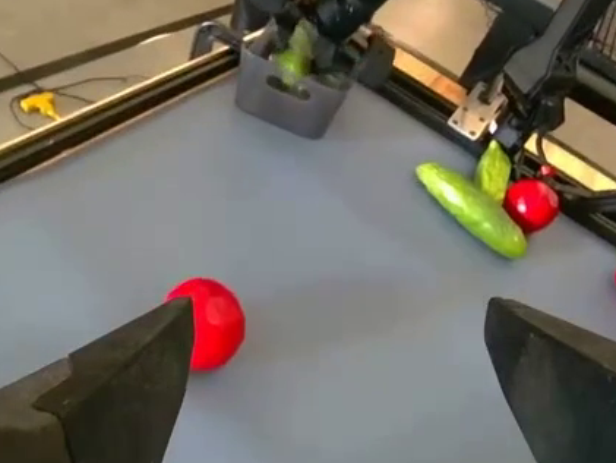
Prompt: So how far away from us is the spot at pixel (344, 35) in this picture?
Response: 534 millimetres

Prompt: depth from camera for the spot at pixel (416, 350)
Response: 454 millimetres

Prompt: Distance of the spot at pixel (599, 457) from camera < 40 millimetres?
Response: No

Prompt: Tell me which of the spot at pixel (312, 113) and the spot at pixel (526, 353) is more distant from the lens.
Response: The spot at pixel (312, 113)

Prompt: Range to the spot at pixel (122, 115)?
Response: 520 millimetres

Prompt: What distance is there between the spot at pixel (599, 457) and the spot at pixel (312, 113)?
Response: 542 millimetres

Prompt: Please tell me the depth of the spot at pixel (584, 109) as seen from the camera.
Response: 970 millimetres

